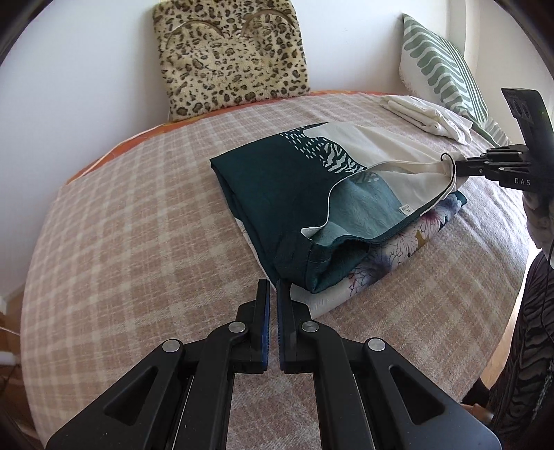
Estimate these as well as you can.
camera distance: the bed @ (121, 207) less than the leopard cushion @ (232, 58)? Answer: yes
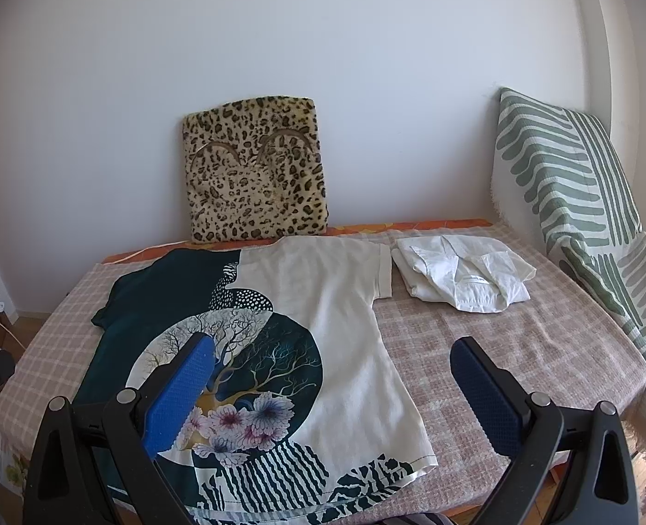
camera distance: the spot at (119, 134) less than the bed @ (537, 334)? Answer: no
